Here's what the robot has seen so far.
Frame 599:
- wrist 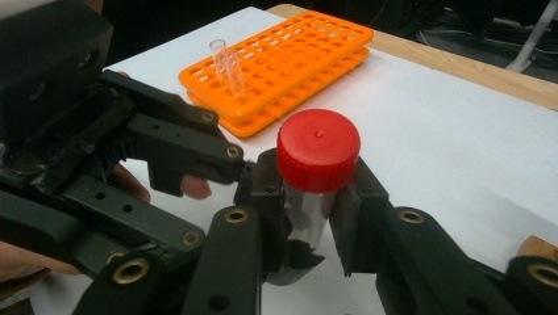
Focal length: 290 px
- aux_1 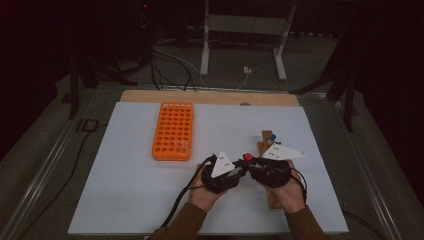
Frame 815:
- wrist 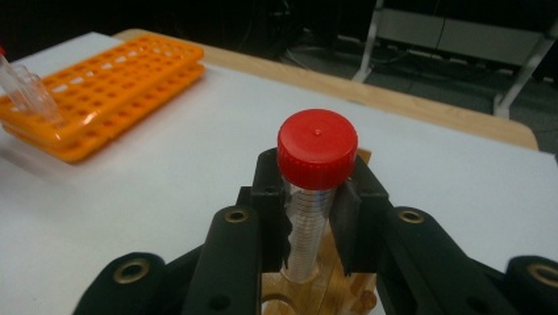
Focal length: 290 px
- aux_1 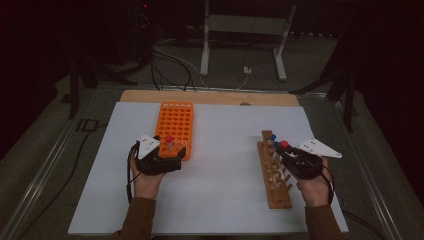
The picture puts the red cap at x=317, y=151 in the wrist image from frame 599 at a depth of 7.1 cm.
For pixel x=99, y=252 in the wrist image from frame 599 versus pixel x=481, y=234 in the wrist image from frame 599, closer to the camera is pixel x=99, y=252 in the wrist image from frame 599.
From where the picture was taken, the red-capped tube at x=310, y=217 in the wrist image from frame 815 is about 8.7 cm away.
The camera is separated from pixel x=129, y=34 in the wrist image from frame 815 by 63.0 cm.
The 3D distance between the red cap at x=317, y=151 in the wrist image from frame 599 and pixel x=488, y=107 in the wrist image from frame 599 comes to 35.7 cm.
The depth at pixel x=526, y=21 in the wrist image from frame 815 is 148.1 cm.
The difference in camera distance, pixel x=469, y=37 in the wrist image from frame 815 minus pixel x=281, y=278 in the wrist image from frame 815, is 126.2 cm.
